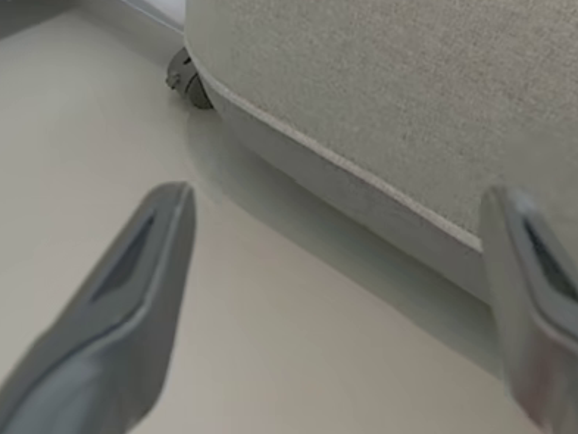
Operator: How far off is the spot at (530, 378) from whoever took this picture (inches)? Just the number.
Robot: 3.4
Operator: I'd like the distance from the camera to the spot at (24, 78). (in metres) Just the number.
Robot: 0.640
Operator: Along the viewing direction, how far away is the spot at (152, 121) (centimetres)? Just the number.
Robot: 62.4
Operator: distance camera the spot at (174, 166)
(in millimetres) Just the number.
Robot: 590
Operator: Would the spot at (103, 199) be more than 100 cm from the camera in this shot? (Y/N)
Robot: N
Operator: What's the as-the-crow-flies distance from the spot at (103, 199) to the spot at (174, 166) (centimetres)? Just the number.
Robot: 6.4
